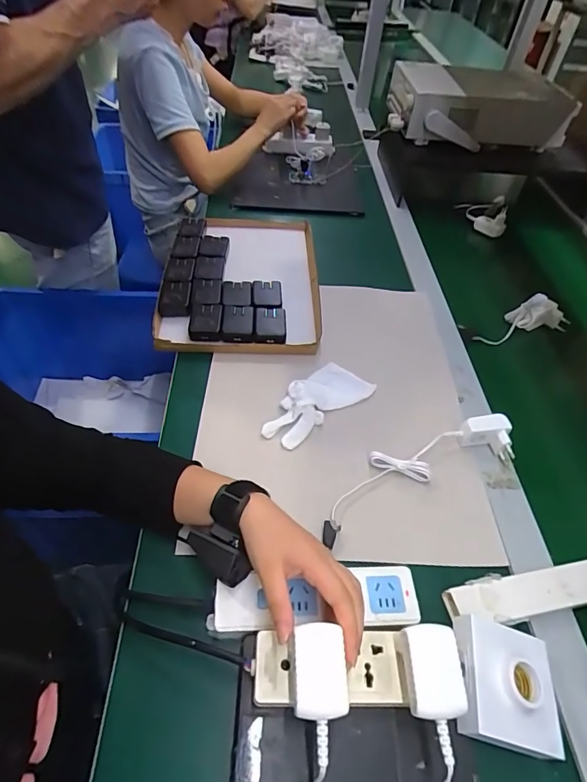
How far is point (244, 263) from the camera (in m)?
0.741
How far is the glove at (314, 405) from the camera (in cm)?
59.9
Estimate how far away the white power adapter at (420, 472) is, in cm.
53.4
